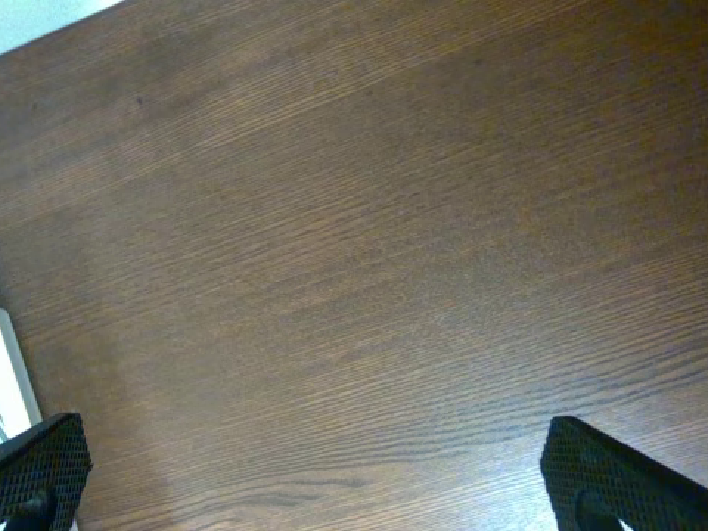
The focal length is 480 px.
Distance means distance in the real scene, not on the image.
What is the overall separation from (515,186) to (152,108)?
28.4cm

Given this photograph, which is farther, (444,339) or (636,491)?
(444,339)

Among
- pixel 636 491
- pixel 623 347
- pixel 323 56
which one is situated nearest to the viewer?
pixel 636 491

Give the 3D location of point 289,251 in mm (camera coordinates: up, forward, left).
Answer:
(10, 356, 49)

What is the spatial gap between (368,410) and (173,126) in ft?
0.866

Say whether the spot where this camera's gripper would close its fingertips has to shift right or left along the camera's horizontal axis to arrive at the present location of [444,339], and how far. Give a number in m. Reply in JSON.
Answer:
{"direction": "right", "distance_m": 0.073}

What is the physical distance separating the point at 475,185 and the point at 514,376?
13.8 cm

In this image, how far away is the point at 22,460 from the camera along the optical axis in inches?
2.78

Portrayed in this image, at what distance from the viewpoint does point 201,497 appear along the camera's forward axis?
0.346 metres

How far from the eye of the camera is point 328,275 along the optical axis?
1.160 ft

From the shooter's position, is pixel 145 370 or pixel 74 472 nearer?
pixel 74 472

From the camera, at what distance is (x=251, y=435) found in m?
0.348

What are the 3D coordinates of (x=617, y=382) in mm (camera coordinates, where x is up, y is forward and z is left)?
(-80, 342, -178)

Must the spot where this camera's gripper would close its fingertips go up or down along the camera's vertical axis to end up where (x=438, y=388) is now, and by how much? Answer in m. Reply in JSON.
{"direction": "down", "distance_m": 0.053}

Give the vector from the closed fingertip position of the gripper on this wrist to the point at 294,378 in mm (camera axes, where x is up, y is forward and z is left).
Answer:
(-48, 255, 35)

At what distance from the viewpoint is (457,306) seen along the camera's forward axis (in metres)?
0.349

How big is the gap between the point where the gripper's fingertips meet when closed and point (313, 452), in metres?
0.271

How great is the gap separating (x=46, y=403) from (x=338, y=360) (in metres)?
0.234

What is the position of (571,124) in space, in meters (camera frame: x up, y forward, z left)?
(0.100, 0.355, -0.154)

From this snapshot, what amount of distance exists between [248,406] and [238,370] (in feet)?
0.089

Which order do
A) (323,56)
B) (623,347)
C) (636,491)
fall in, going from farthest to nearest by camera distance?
1. (323,56)
2. (623,347)
3. (636,491)

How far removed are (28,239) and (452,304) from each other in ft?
1.107

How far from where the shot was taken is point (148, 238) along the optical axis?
0.361 m

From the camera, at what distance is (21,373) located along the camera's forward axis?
34.7 cm

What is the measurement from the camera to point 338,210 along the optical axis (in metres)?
0.357

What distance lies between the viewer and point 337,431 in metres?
0.346
